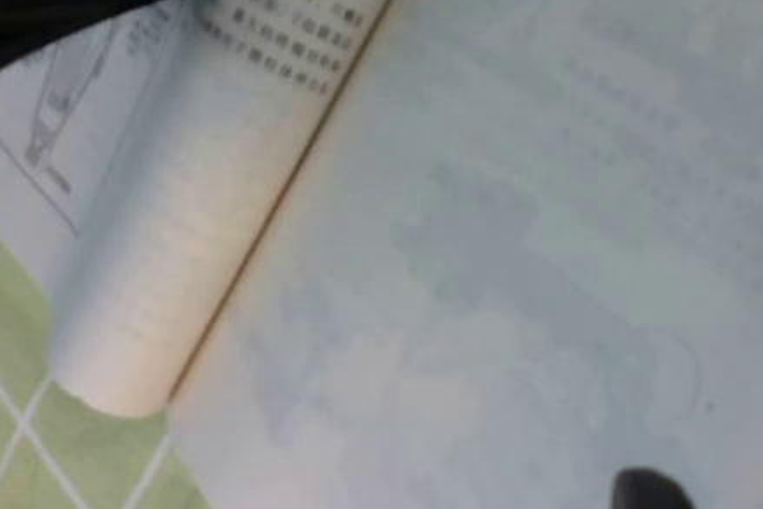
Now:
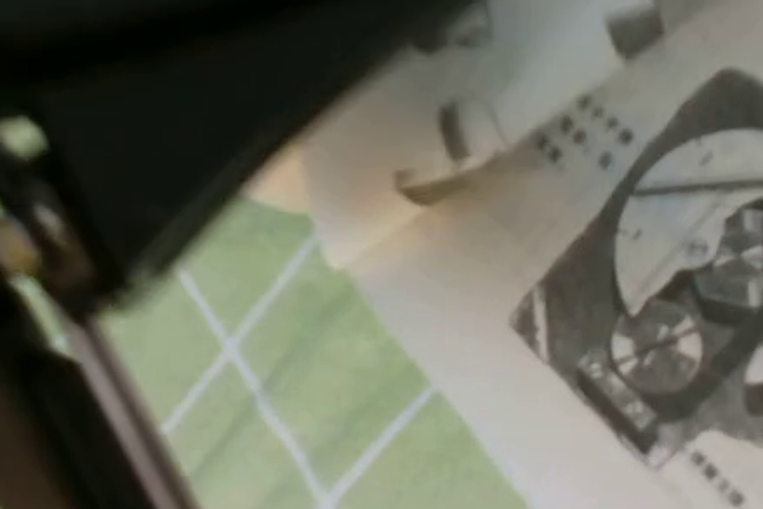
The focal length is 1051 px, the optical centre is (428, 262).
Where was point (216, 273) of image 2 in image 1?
[91, 472]
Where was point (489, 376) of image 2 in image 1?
out of view
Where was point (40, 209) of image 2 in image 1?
out of view
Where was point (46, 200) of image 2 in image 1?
out of view
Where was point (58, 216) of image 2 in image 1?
out of view
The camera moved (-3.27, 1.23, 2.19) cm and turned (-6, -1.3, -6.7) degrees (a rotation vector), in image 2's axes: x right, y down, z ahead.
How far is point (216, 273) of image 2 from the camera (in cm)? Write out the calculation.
In image 1: (91, 472)
Lens distortion: small
Corrected for the turn = (91, 472) rotated by (6, 1.3, 6.7) degrees = (106, 320)
Parallax in x = 106 - 216 = -110 px
Pixels from centre = 106 - 428 = -322 px
Depth = (focal length * move right - pixels from centre * move ahead) / parallax = (1051 * (-3.27) - (-322) * 2.19) / (-110) = (-3436.77 - (-705.18)) / (-110) = -2731.59 / (-110) = 24.8 cm
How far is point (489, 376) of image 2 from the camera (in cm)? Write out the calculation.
In image 1: out of view, so can't triangulate
Depth by eye: about 19.4 cm
